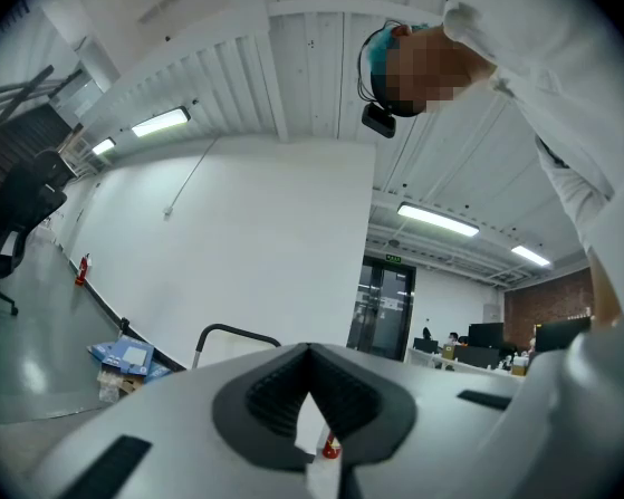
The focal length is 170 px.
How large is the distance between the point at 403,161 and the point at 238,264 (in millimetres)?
2008

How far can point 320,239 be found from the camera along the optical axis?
123.4cm

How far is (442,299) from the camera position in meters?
3.496

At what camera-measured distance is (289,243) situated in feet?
4.016

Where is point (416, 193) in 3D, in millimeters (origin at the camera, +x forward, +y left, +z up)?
(2066, -1441, 787)

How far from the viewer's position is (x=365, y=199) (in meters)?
1.366

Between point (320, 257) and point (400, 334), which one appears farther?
point (400, 334)

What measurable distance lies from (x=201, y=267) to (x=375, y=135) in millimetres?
2032

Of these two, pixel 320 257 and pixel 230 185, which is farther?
pixel 230 185

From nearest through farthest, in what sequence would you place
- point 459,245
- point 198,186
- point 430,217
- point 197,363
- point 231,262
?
point 197,363
point 231,262
point 198,186
point 430,217
point 459,245

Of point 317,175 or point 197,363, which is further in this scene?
point 317,175

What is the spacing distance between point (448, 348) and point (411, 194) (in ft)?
8.111

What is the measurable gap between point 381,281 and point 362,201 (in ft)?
9.857

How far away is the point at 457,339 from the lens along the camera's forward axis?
2758 mm

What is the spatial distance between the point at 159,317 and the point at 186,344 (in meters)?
0.369

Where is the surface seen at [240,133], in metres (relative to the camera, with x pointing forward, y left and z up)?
(1.771, 0.868, 1.436)

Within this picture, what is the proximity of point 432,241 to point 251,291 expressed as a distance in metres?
3.156

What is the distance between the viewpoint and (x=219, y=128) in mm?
1742

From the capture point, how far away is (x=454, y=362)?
1661mm

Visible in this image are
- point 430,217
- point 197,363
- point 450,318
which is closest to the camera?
point 197,363

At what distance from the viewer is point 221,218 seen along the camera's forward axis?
132.4cm

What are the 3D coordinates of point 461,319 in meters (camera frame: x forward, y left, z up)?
(3.277, -3.874, -1.759)

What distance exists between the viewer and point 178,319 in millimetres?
1029
